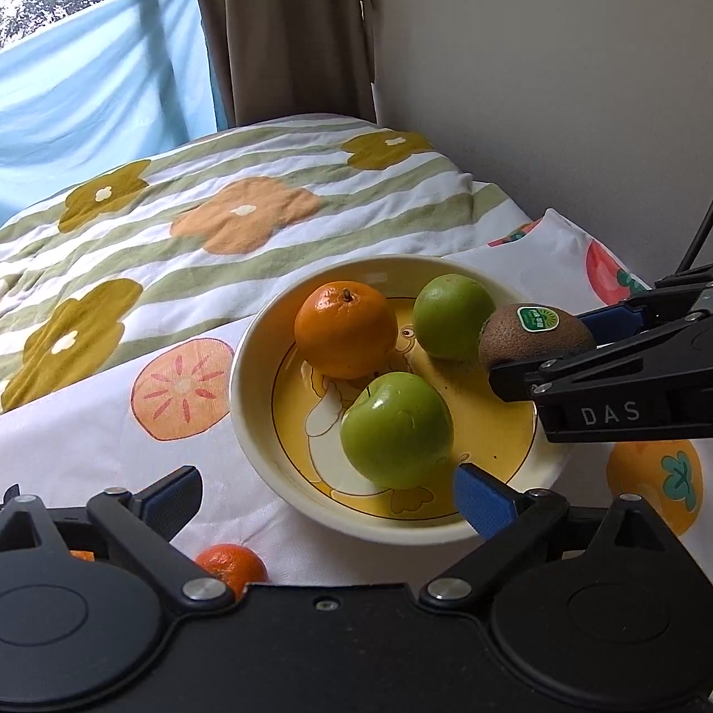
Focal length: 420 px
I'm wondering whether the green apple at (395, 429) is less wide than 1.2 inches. No
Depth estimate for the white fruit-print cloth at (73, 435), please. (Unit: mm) 254 millimetres
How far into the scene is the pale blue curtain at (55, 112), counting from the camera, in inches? 37.4 inches
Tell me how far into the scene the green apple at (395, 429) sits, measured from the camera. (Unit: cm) 17.5 centimetres
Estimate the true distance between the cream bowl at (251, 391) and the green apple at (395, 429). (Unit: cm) 9.4 centimetres
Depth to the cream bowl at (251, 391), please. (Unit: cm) 23.3 centimetres
